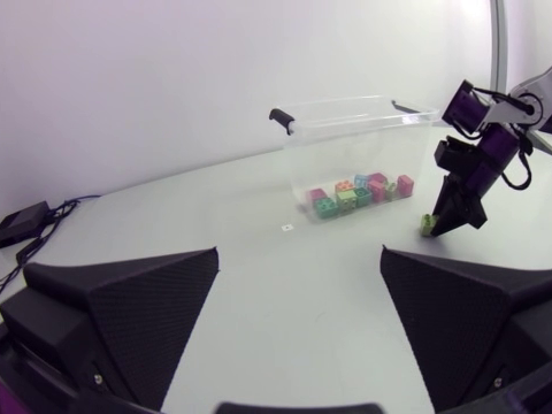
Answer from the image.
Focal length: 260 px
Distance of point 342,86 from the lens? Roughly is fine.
Somewhere near 75 centimetres.
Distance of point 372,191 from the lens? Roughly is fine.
Somewhere near 44 centimetres.
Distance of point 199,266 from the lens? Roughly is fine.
Somewhere near 9 centimetres.
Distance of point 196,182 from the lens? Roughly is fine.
Somewhere near 66 centimetres.
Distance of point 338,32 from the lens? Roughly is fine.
Somewhere near 65 centimetres.
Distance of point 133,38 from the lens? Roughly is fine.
Somewhere near 50 centimetres.
